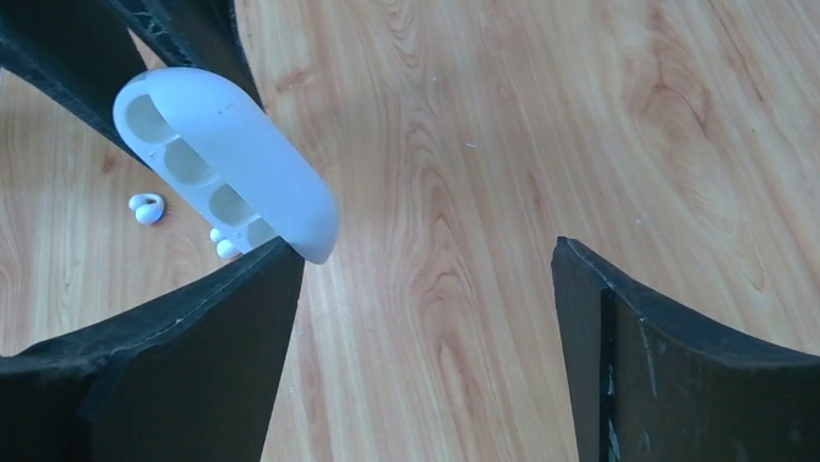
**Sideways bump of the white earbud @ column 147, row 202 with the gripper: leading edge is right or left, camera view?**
Left

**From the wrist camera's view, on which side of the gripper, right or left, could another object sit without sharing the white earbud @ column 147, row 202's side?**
Right

